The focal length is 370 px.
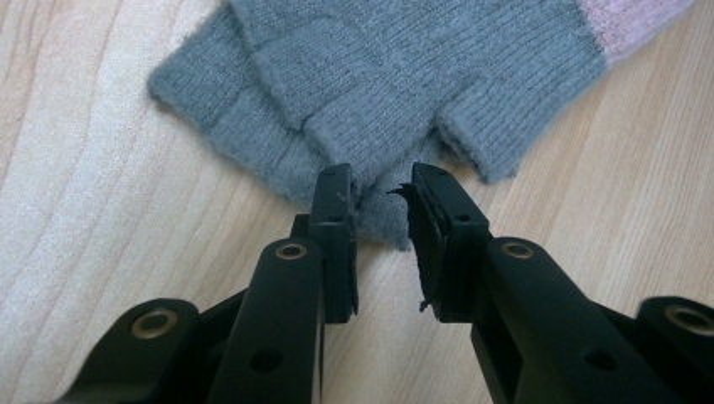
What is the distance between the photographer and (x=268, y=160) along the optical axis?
0.351 feet

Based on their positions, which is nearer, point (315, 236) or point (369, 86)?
point (315, 236)

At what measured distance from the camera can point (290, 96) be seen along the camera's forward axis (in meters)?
0.109

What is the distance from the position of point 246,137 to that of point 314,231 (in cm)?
4.5

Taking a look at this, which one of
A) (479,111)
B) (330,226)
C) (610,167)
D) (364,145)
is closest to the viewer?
(330,226)

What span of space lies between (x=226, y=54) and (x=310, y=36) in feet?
0.086

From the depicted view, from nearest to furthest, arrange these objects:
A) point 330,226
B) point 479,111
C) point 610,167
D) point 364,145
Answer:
1. point 330,226
2. point 364,145
3. point 479,111
4. point 610,167

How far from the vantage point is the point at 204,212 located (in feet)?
0.355

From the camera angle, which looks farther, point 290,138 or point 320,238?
point 290,138

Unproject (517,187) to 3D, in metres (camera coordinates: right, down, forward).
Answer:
(0.059, -0.005, 0.131)

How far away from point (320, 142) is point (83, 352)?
86 millimetres

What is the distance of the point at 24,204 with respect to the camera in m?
0.099

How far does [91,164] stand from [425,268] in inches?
3.83

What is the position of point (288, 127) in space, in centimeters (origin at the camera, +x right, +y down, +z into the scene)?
(-2.0, -2.2, 11.0)

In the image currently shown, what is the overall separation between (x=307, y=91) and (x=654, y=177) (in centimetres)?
14.1

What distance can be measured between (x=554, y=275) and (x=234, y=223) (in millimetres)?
85

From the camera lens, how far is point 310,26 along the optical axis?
11.4 centimetres

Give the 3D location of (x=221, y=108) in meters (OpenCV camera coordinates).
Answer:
(-0.039, -0.027, 0.106)

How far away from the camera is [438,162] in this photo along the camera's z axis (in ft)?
0.374

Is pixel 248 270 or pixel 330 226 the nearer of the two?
pixel 330 226

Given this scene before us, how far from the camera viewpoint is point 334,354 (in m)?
0.112

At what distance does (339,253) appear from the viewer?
0.080 m

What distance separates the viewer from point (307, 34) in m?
0.113
